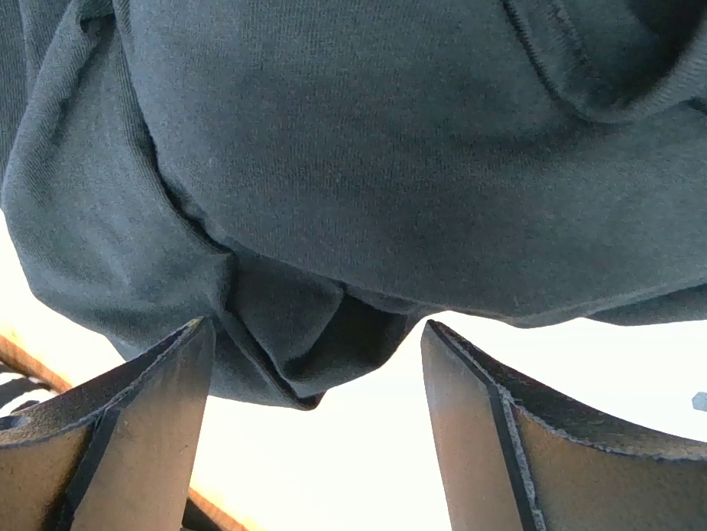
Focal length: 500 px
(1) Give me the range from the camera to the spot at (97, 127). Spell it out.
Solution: Twelve centimetres
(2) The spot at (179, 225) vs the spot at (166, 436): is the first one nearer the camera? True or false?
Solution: False
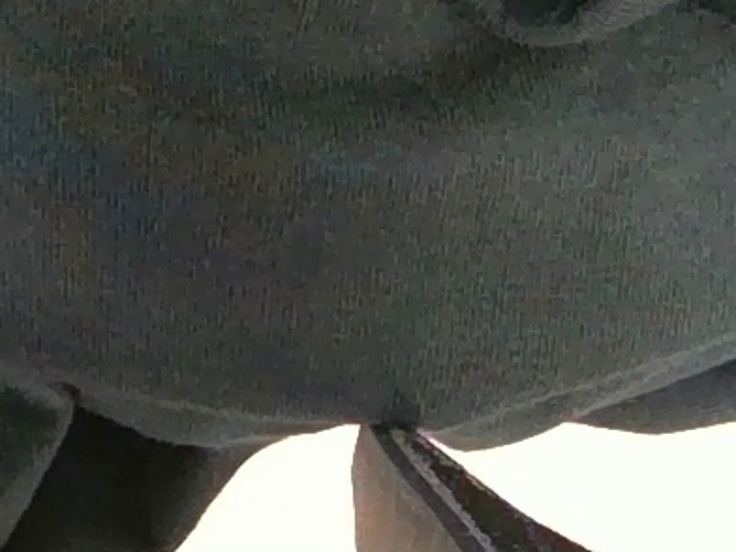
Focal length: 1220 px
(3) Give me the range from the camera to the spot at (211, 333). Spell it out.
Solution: Thirteen centimetres
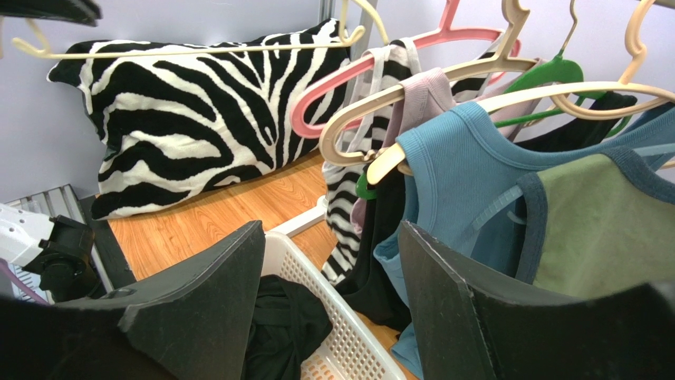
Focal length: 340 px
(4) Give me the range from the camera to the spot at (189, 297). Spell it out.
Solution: Seven centimetres
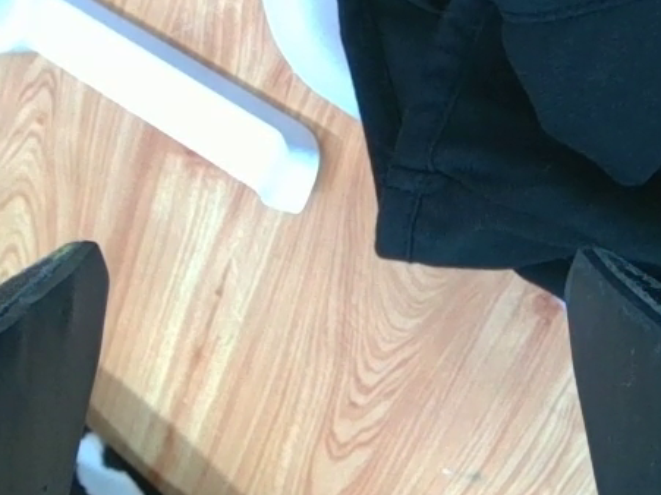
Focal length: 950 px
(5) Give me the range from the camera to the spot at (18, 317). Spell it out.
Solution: Eleven centimetres
